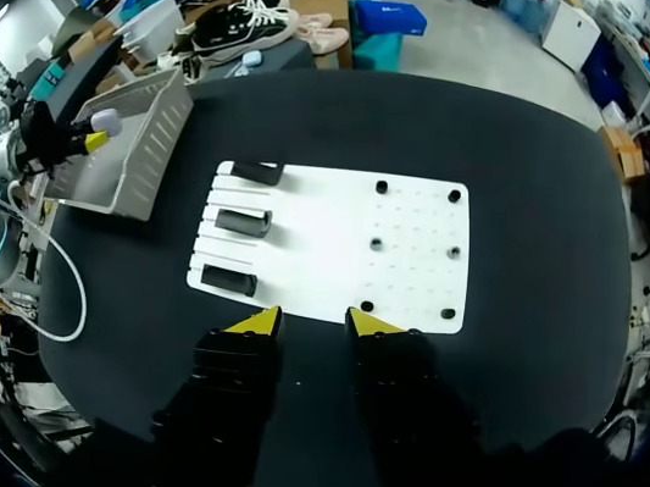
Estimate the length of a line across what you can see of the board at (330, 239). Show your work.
Actual size ≈ 16.1 cm
Endpoints: (323, 320), (338, 168)
Size in the image = √((338 - 323)² + (320 - 168)²) = 153 px
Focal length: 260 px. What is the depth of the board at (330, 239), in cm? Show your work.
Distance = focal length · actual size / size in the image = 260 · 16.1 / 153 = 27.4 cm
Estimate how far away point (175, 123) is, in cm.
34.3
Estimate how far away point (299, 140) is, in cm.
31.3
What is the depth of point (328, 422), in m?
0.198
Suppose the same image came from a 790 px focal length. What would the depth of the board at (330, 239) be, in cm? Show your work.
Distance = focal length · actual size / size in the image = 790 · 16.1 / 153 = 83.1 cm
